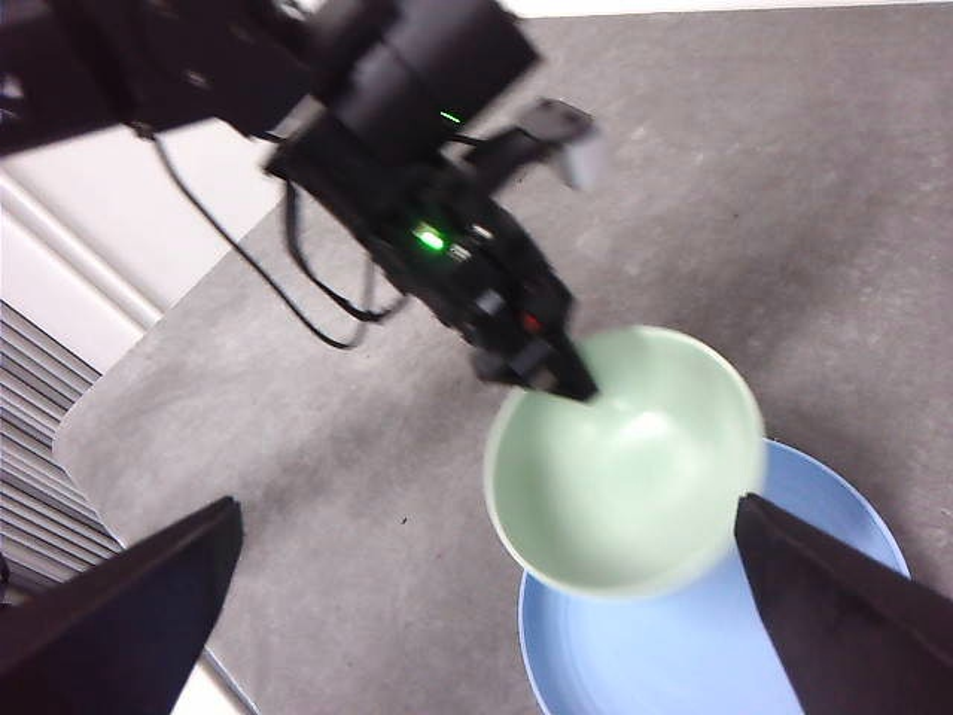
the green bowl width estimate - 132 mm
